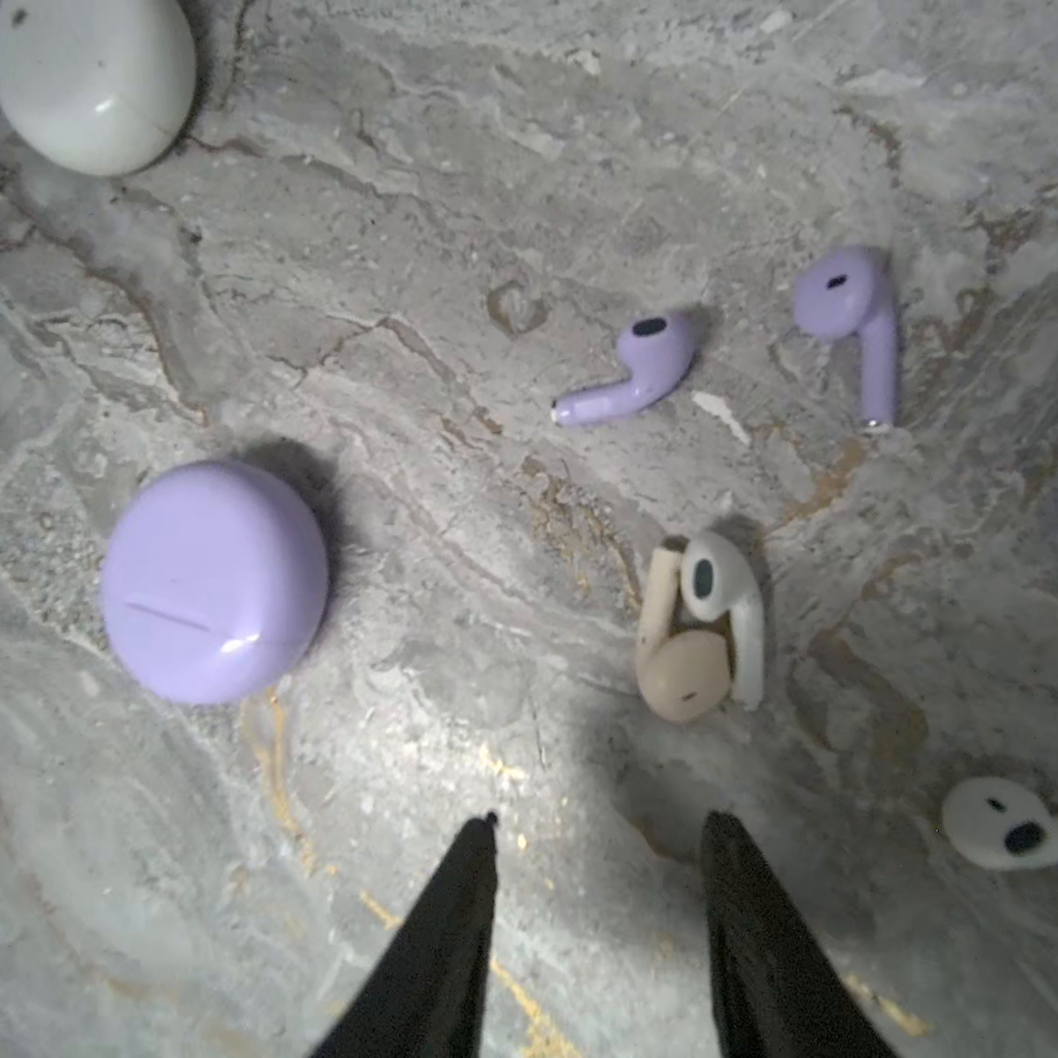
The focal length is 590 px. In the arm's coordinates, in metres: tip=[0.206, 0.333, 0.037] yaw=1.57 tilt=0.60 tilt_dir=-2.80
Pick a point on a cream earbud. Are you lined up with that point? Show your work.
Cream earbud: pixel (686, 673)
Going straight down, the gripper lands at: (624, 789)
Error right in the image ≈ 0.013 m
Error up in the image ≈ 0.023 m
Image right, in the arm's axes = (cos(yaw), sin(yaw)) = (cos(1.57), sin(1.57)) = (0.001, 1.000)
Image up, in the arm's axes = (-sin(yaw), cos(yaw)) = (-1.000, 0.001)
Move = error right · image right + error up · image up = 0.013 · (0.001, 1.000) + 0.023 · (-1.000, 0.001) = (-0.023, 0.013) m
New position = tip + move = (0.206, 0.333) + (-0.023, 0.013) = (0.183, 0.346) m
Distance to move = √((-0.023)² + 0.013²) = 0.026 m
Lined up (within 0.02 m)? 0.026 ≥ 0.02, so no
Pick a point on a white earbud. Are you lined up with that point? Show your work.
White earbud: pixel (724, 596)
Going straight down, the gripper lands at: (624, 789)
Error right in the image ≈ 0.021 m
Error up in the image ≈ 0.038 m
Image right, in the arm's axes = (cos(yaw), sin(yaw)) = (cos(1.57), sin(1.57)) = (0.001, 1.000)
Image up, in the arm's axes = (-sin(yaw), cos(yaw)) = (-1.000, 0.001)
Move = error right · image right + error up · image up = 0.021 · (0.001, 1.000) + 0.038 · (-1.000, 0.001) = (-0.038, 0.021) m
New position = tip + move = (0.206, 0.333) + (-0.038, 0.021) = (0.168, 0.354) m
Distance to move = √((-0.038)² + 0.021²) = 0.043 m
Lined up (within 0.02 m)? 0.043 ≥ 0.02, so no
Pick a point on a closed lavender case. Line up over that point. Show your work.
Closed lavender case: pixel (214, 583)
Going straight down, the gripper lands at: (624, 789)
Error right in the image ≈ -0.081 m
Error up in the image ≈ 0.040 m
Image right, in the arm's axes = (cos(yaw), sin(yaw)) = (cos(1.57), sin(1.57)) = (0.001, 1.000)
Image up, in the arm's axes = (-sin(yaw), cos(yaw)) = (-1.000, 0.001)
Move = error right · image right + error up · image up = -0.081 · (0.001, 1.000) + 0.040 · (-1.000, 0.001) = (-0.040, -0.081) m
New position = tip + move = (0.206, 0.333) + (-0.040, -0.081) = (0.166, 0.252) m
Distance to move = √((-0.040)² + (-0.081)²) = 0.090 m
Lined up before the move (within 0.02 m)? 0.090 ≥ 0.02, so no
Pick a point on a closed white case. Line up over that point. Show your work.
Closed white case: pixel (91, 78)
Going straight down, the gripper lands at: (624, 789)
Error right in the image ≈ -0.120 m
Error up in the image ≈ 0.149 m
Image right, in the arm's axes = (cos(yaw), sin(yaw)) = (cos(1.57), sin(1.57)) = (0.001, 1.000)
Image up, in the arm's axes = (-sin(yaw), cos(yaw)) = (-1.000, 0.001)
Move = error right · image right + error up · image up = -0.120 · (0.001, 1.000) + 0.149 · (-1.000, 0.001) = (-0.149, -0.120) m
New position = tip + move = (0.206, 0.333) + (-0.149, -0.120) = (0.057, 0.213) m
Distance to move = √((-0.149)² + (-0.120)²) = 0.191 m
Lined up before the move (within 0.02 m)? 0.191 ≥ 0.02, so no
